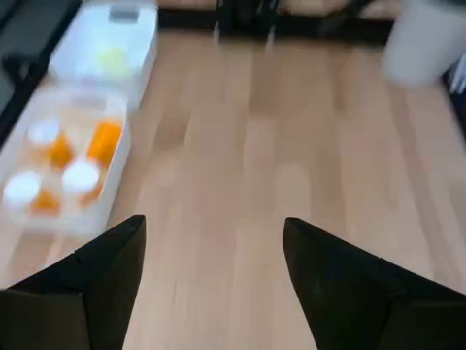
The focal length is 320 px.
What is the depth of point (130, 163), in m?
0.473
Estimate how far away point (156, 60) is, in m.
0.602
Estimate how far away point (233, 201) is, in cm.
43.4
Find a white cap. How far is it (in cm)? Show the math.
Position in the image: (82, 174)
Edge pixels: (62, 176), (99, 176)
Span in pixels = 99 - 62 = 37 px
Actual span ~ 4.5 cm
Distance from the camera = focal length * actual span / span in pixels = 320 * 4.5 / 37 = 38.9 cm
